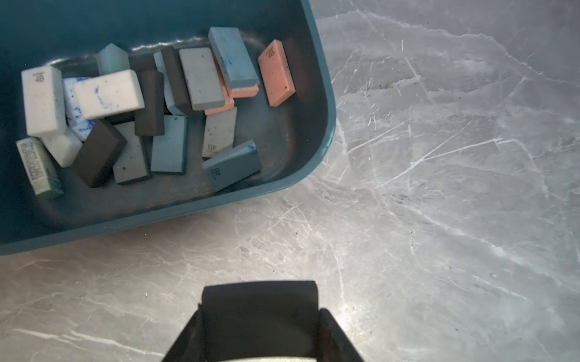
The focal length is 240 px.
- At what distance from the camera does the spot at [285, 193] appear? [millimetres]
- 211 millimetres
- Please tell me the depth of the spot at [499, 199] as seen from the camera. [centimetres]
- 25.0 centimetres
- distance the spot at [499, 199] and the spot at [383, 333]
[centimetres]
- 16.2 centimetres
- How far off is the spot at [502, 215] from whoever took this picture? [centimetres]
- 24.8 centimetres
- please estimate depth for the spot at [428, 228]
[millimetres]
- 232 millimetres
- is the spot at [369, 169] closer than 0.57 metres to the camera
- yes
